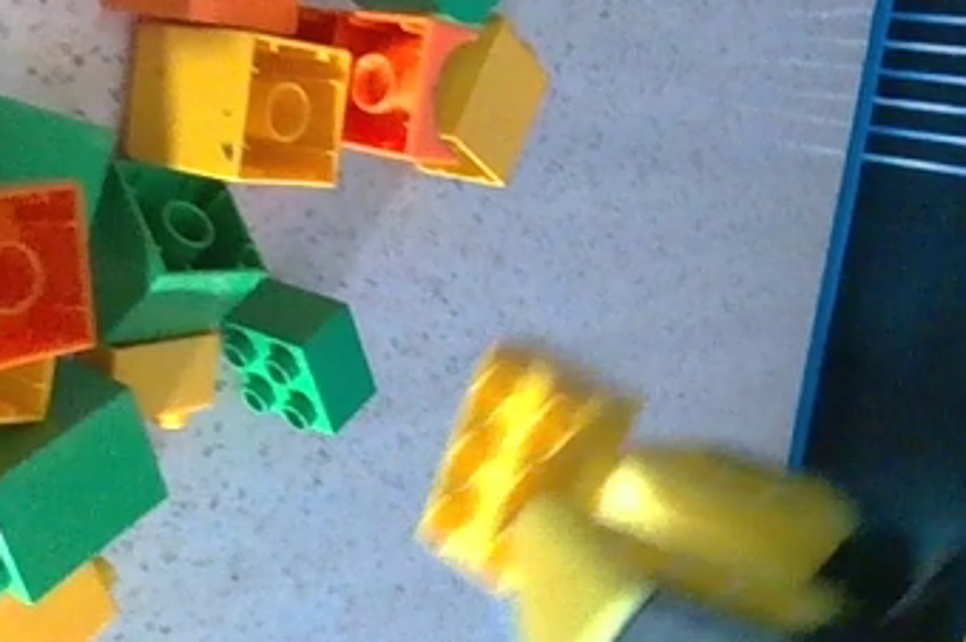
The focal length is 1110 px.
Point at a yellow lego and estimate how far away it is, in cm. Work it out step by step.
Pixel: (223, 103)
Edge pixels: (130, 93), (341, 117)
Size in pixels = √((341 − 130)² + (117 − 93)²) = 212 px
Real size ≈ 4.8 cm
Depth = focal length × real size ÷ size in pixels = 1110 × 4.8 ÷ 212 = 25.1 cm
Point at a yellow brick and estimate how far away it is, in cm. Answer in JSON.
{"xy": [166, 373], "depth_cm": 26.5}
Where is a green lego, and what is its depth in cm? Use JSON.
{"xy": [294, 339], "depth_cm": 27.9}
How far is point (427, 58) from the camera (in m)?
0.243
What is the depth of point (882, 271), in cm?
71.4
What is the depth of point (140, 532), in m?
0.288
